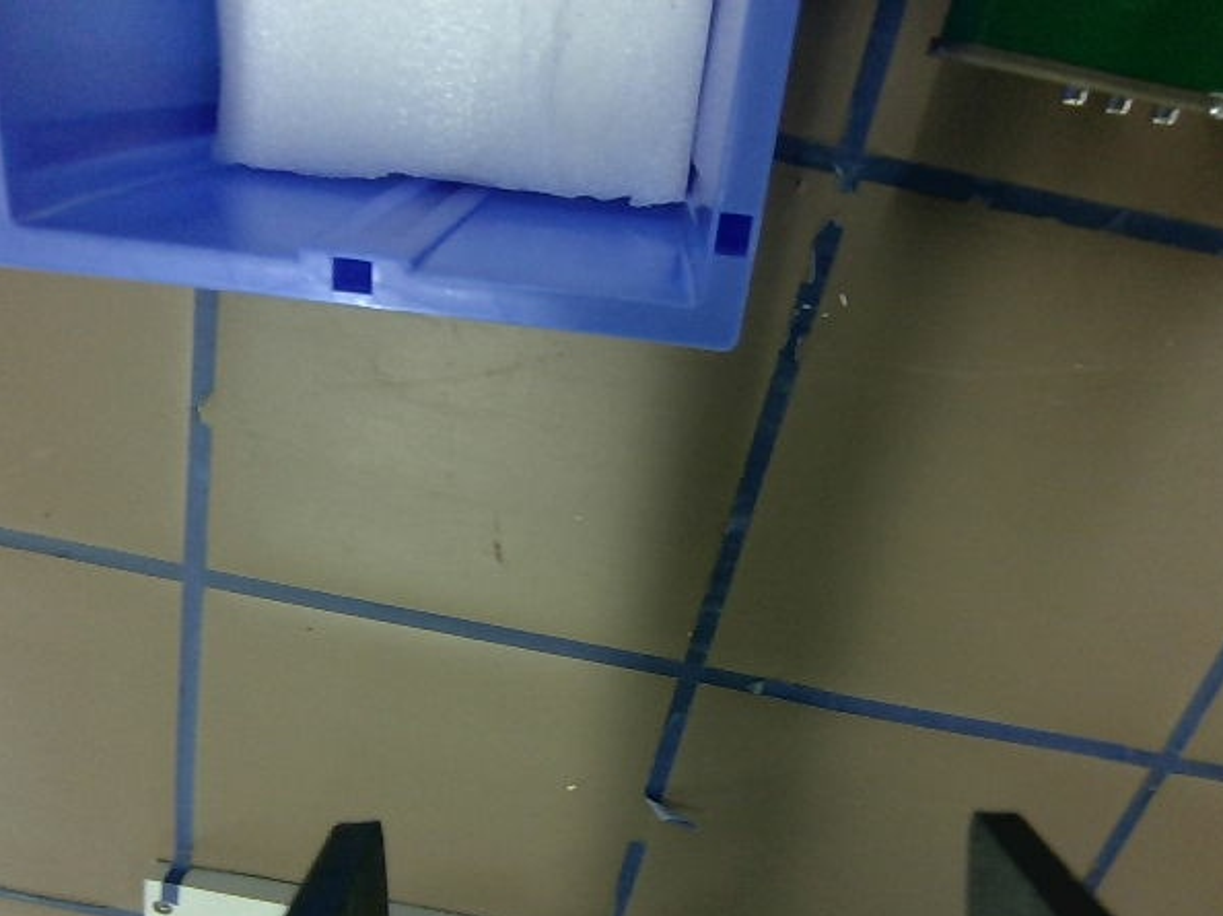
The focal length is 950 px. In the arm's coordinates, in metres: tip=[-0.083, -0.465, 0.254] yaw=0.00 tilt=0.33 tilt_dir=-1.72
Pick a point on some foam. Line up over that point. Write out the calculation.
Foam: at (563, 97)
Spot straight below the gripper: (656, 373)
Error right in the image: about -0.034 m
Error up in the image: about 0.107 m
Image right, in the arm's axes = (cos(yaw), sin(yaw)) = (cos(0.00), sin(0.00)) = (1.000, 0.000)
Image up, in the arm's axes = (-sin(yaw), cos(yaw)) = (0.000, 1.000)
Move = error right * image right + error up * image up = -0.034 * (1.000, 0.000) + 0.107 * (0.000, 1.000) = (-0.034, 0.107) m
New position = tip + move = (-0.083, -0.465) + (-0.034, 0.107) = (-0.117, -0.358) m
Length of the move = sqrt((-0.034)^2 + 0.107^2) = 0.112 m
Lined up before the move (within 0.02 m)? 0.112 >= 0.02, so no
